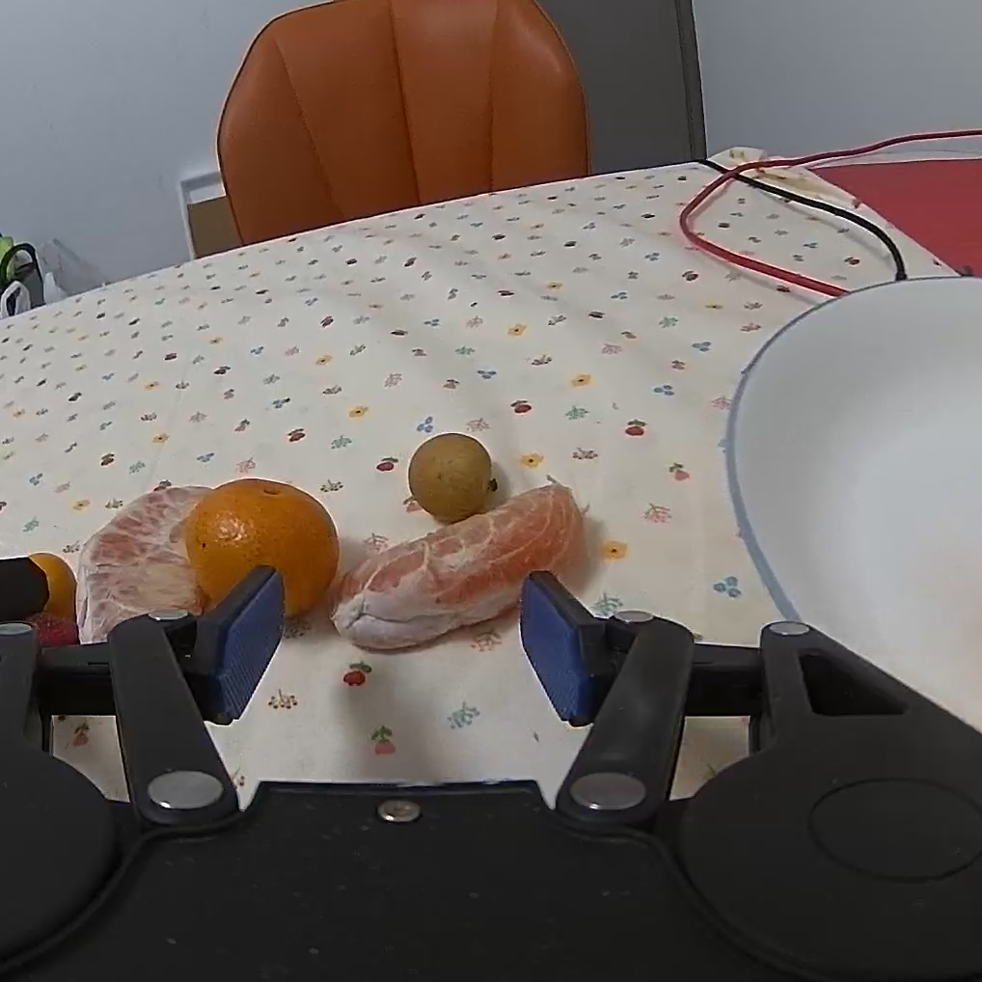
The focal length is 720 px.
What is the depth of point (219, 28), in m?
1.599
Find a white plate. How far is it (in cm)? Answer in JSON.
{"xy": [900, 416], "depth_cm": 19.1}
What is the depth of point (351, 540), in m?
0.225
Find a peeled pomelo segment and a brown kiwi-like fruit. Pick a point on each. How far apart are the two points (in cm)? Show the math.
Peeled pomelo segment: pixel (418, 590), depth ~ 17.5 cm
Brown kiwi-like fruit: pixel (450, 481), depth ~ 21.3 cm
Difference across the image ~ 2.6 cm
Depth difference = 21.3 - 17.5 = 3.8 cm
Straight-line distance = sqrt(difference across the image**2 + depth difference**2) = sqrt(2.6**2 + 3.8**2) = 4.6 cm
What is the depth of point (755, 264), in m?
0.289
